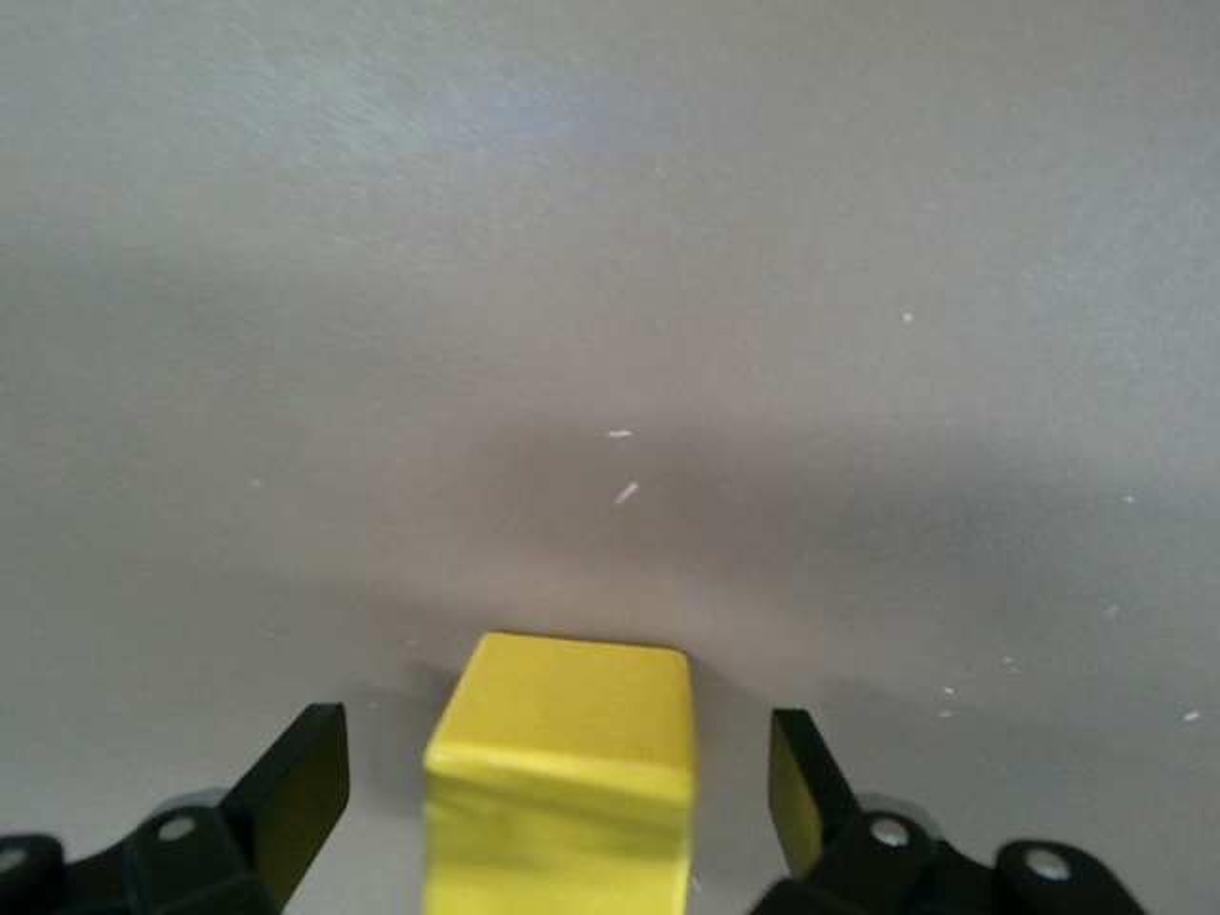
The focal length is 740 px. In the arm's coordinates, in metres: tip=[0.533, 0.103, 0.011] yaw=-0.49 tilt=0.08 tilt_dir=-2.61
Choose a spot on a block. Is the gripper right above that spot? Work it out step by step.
Block: at (559, 763)
Where the gripper would land: (566, 728)
Offset right in the picture ~ 0.002 m
Offset up in the picture ~ 0.010 m (measured in the arm's xy plane; from this camera angle, the point appears below the landing spot)
Picture right, in the arm's axes = (cos(yaw), sin(yaw)) = (cos(-0.49), sin(-0.49)) = (0.882, -0.471)
Picture up, in the arm's axes = (-sin(yaw), cos(yaw)) = (0.471, 0.882)
Move = offset right * picture right + offset up * picture up = 0.002 * (0.882, -0.471) + 0.010 * (0.471, 0.882) = (0.006, 0.008) m
New position = tip + move = (0.533, 0.103) + (0.006, 0.008) = (0.539, 0.111) m
Length of the move = sqrt(0.006**2 + 0.008**2) = 0.010 m
Lined up (within 0.02 m)? 0.010 < 0.02, so yes
